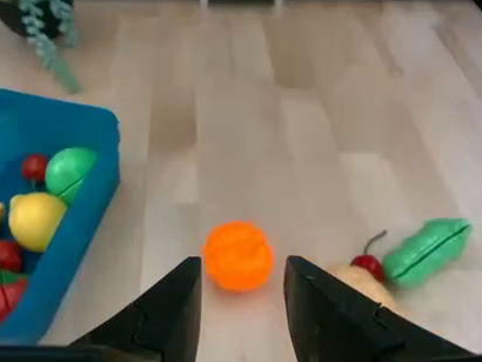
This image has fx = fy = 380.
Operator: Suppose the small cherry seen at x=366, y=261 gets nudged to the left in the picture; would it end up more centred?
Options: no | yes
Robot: yes
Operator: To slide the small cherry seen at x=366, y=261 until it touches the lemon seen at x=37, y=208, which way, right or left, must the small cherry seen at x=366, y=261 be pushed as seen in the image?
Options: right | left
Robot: left
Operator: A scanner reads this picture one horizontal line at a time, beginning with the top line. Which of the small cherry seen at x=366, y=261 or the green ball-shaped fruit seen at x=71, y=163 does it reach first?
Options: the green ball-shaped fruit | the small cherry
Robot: the green ball-shaped fruit
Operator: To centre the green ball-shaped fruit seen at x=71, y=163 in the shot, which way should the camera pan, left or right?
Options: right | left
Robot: left
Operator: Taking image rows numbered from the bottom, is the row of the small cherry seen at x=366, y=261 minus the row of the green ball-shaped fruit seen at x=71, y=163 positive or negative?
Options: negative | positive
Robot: negative
